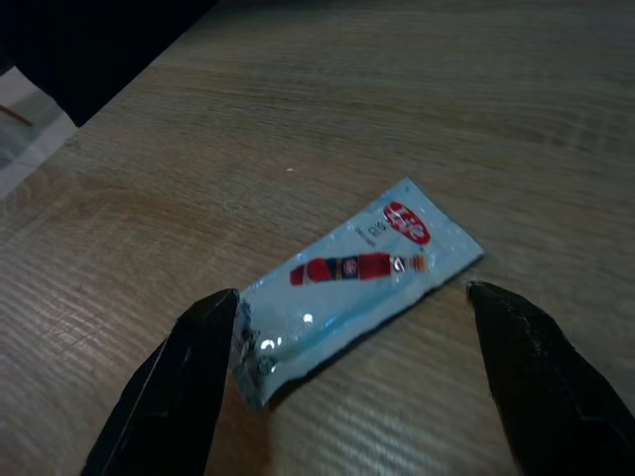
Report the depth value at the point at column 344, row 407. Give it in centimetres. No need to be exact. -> The depth is 10 centimetres.
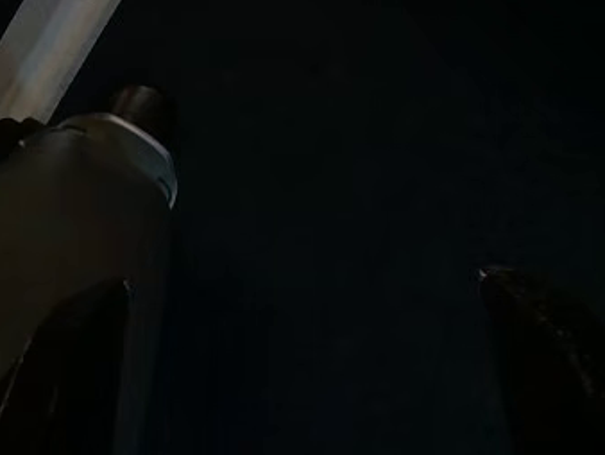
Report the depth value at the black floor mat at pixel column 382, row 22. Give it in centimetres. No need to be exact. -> The depth is 64 centimetres.
